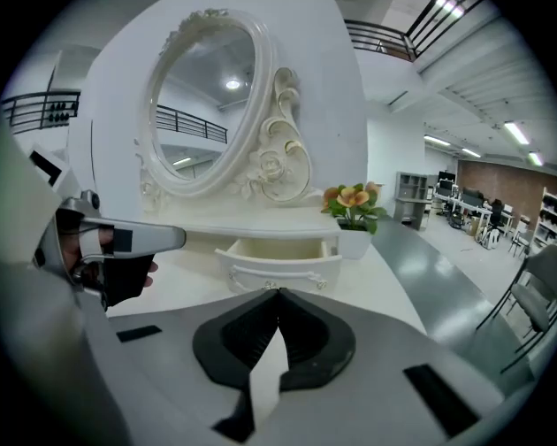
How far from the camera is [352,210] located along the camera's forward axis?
0.210 meters

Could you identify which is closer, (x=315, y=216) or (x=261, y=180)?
(x=315, y=216)

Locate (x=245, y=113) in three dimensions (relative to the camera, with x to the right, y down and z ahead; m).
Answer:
(-0.072, -0.237, 0.238)

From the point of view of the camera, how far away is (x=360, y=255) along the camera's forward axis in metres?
0.238

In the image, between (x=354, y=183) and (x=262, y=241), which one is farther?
(x=354, y=183)

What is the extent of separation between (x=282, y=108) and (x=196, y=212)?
0.355 m

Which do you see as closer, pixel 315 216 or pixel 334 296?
pixel 334 296

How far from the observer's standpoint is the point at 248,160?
0.290m

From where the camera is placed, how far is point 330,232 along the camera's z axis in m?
0.182

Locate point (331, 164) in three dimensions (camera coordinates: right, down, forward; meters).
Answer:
(0.124, -0.137, 0.284)

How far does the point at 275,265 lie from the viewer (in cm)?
15.7

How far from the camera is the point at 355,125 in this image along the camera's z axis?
0.803ft

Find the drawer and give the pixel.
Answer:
[276, 262]

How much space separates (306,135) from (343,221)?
211 millimetres

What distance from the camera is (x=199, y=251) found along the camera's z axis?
326mm

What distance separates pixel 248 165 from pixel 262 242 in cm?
18.6

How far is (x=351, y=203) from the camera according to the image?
215 mm

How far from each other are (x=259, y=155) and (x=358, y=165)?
0.232 metres
